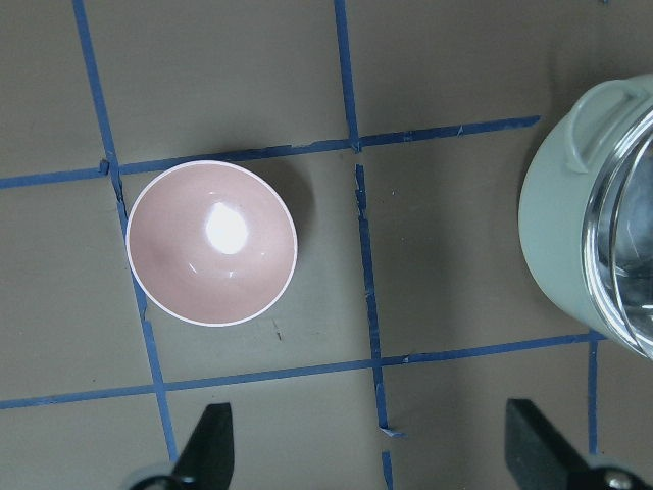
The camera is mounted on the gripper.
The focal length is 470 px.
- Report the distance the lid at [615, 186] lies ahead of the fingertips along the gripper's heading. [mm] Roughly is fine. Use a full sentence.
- Ignoring sideways offset, the lid at [615, 186] is ahead of the fingertips along the gripper's axis by 198 mm.
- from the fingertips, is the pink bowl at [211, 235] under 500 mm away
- Yep
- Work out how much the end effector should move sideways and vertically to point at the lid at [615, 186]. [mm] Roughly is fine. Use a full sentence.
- To face the lid at [615, 186] head-on, the hand should translate 200 mm right and 82 mm up.
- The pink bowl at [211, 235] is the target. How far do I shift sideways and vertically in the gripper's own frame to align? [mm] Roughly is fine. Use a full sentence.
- To line the gripper up with the pink bowl at [211, 235] in its own frame, it should move 130 mm left and 36 mm up.
